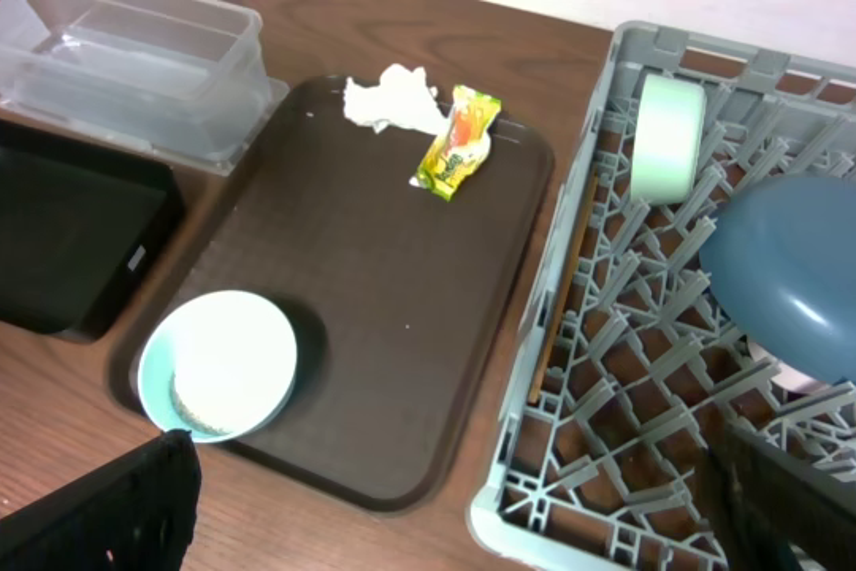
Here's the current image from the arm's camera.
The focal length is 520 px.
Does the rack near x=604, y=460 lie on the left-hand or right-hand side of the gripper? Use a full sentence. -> To center on the rack near x=604, y=460, the arm must translate right.
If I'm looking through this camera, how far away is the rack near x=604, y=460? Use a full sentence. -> The rack near x=604, y=460 is at a depth of 39.0 cm.
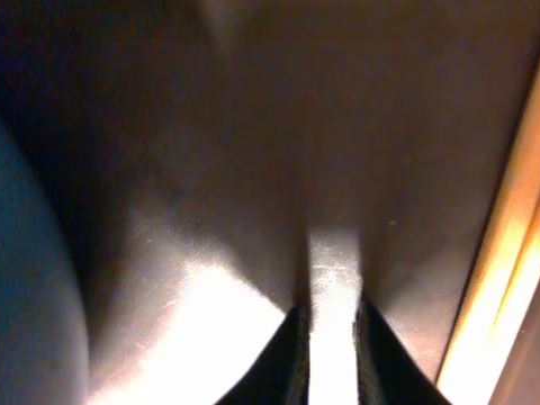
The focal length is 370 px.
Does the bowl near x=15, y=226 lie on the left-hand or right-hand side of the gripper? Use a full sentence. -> To center on the bowl near x=15, y=226, the arm must translate left.
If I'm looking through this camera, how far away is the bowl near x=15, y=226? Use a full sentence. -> The bowl near x=15, y=226 is at a depth of 6.6 cm.
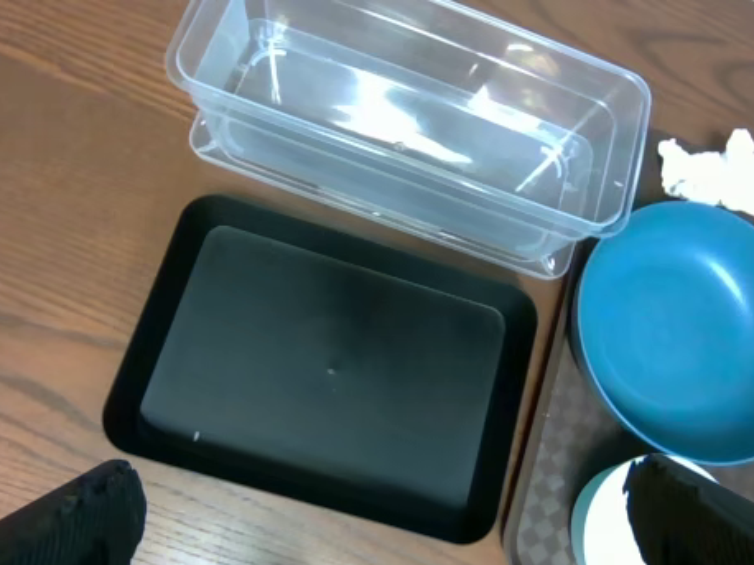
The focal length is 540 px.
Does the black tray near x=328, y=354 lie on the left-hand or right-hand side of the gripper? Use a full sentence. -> To center on the black tray, the arm must translate left.
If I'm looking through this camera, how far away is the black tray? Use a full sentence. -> The black tray is at a depth of 40.2 cm.
